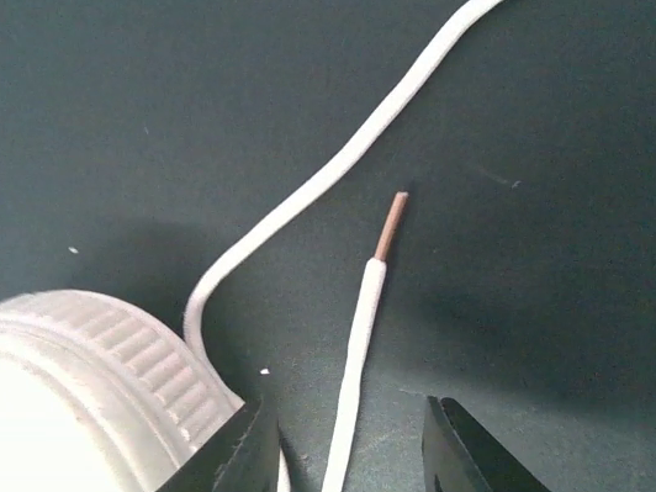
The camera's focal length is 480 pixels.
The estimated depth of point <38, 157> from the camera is 17 cm.
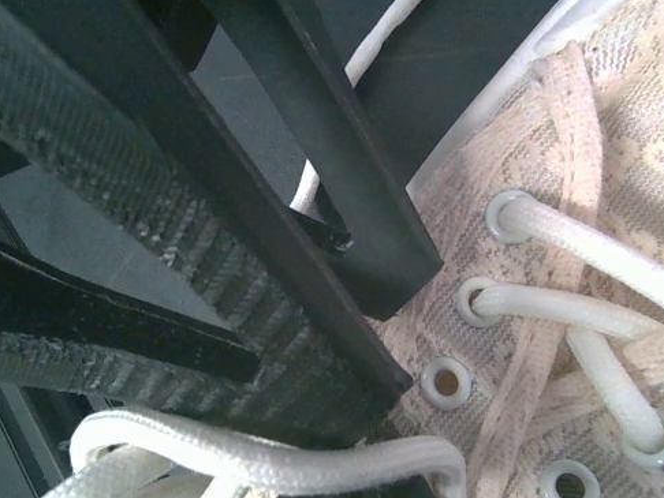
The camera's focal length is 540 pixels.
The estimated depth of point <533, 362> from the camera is 8 cm.
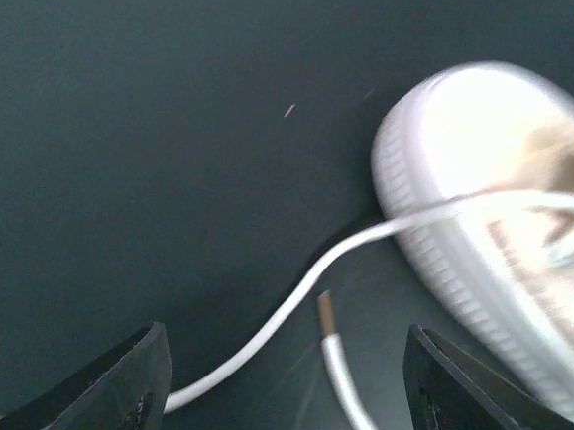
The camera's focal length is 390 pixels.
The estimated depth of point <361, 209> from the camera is 19 cm.
